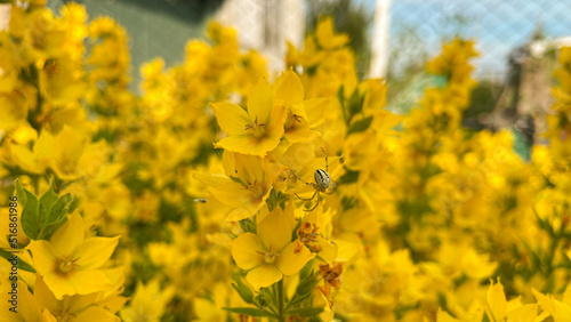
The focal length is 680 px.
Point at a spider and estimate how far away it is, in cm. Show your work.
Position in the image: (319, 184)
Opposite edges: (307, 210), (324, 151)
Size in the image = √((324 - 307)² + (210 - 151)²) = 61 px
Physical size ≈ 1.9 cm
Depth = focal length · physical size / size in the image = 680 · 1.9 / 61 = 21.2 cm
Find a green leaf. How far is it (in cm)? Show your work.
Position in the image: (29, 211)
Opposite edges: (18, 179), (35, 239)
Size in the image = √((35 - 18)² + (239 - 179)²) = 62 px
Physical size ≈ 1.9 cm
Depth = focal length · physical size / size in the image = 680 · 1.9 / 62 = 20.8 cm
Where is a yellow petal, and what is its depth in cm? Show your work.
Position in the image: (95, 252)
Opposite edges: (75, 263), (118, 240)
Size in the image = √((118 - 75)² + (263 - 240)²) = 49 px
Physical size ≈ 1.6 cm
Depth = focal length · physical size / size in the image = 680 · 1.6 / 49 = 22.2 cm
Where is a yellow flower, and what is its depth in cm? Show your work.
Position in the image: (73, 259)
Opposite edges: (32, 256), (104, 263)
Size in the image = √((104 - 32)² + (263 - 256)²) = 72 px
Physical size ≈ 2.4 cm
Depth = focal length · physical size / size in the image = 680 · 2.4 / 72 = 22.7 cm
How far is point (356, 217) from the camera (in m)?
0.294
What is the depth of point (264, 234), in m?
0.223
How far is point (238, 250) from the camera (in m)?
0.220
